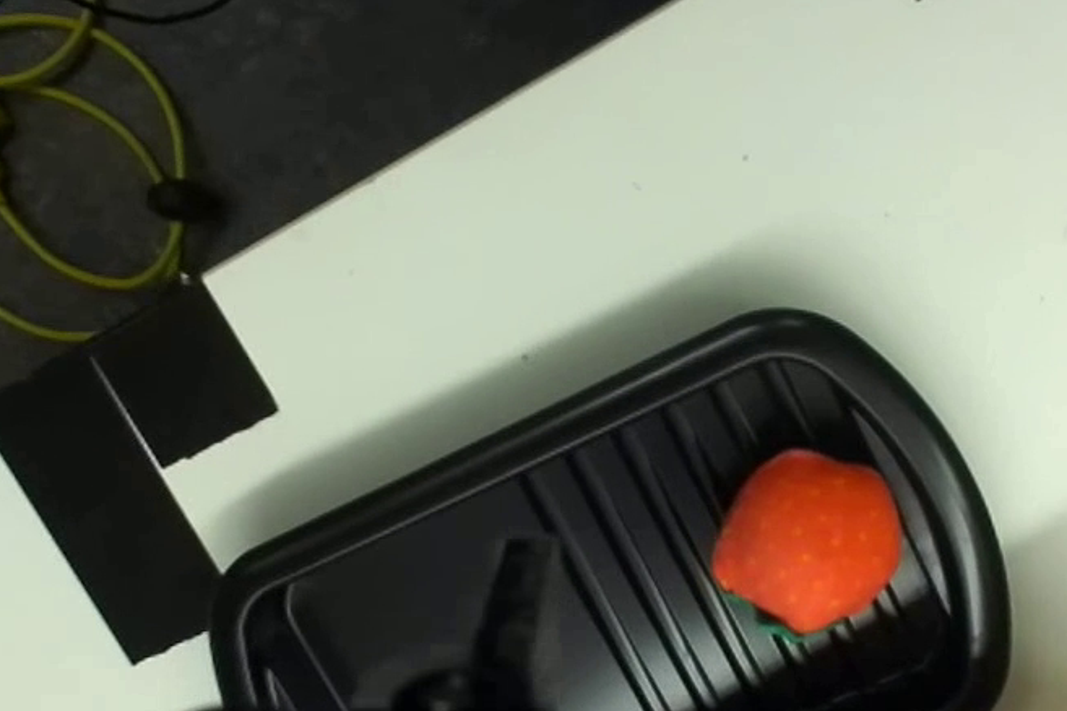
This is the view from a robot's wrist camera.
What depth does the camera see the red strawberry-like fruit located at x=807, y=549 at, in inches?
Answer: The depth is 13 in.
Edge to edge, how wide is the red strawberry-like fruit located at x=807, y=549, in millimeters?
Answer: The red strawberry-like fruit located at x=807, y=549: about 51 mm.
